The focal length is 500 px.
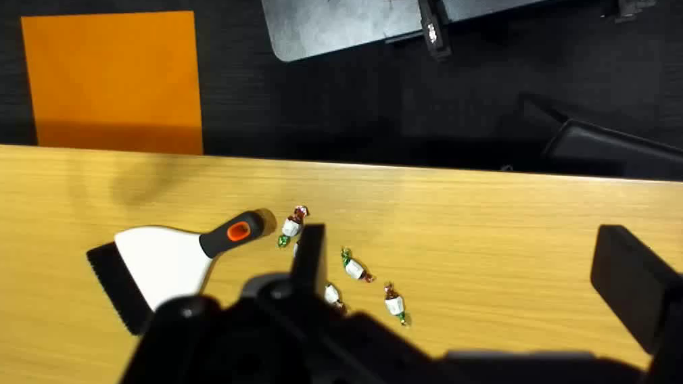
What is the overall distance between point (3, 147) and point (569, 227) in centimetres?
79.0

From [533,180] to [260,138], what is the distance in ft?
3.67

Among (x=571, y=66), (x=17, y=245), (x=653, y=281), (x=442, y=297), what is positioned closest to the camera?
(x=653, y=281)

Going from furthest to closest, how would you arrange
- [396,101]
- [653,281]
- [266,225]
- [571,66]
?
[396,101]
[571,66]
[266,225]
[653,281]

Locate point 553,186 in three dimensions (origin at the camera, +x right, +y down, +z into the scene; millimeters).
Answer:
(240, -7, 550)

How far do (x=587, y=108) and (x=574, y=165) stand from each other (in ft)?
1.26

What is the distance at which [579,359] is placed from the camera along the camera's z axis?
94 mm

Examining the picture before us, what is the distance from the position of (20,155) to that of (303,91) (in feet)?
2.81

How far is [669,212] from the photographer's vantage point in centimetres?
52.2

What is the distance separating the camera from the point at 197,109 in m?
1.60

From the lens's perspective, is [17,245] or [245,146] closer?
[17,245]

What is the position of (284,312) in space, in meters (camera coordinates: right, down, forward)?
(-0.012, 0.026, 0.108)

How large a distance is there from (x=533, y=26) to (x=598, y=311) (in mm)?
925

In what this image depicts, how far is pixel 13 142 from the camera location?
1.83 metres

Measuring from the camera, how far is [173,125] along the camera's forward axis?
1.63 meters

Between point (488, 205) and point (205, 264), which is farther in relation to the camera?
point (205, 264)

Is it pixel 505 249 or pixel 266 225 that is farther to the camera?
pixel 266 225

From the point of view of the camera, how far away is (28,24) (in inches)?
67.15

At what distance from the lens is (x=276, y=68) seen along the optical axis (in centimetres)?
149.9

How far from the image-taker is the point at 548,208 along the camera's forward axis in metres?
0.56

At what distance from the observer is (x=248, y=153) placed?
5.179ft

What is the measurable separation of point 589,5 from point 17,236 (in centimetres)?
131.7

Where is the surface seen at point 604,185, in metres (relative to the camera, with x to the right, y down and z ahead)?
(0.291, -0.007, 0.535)
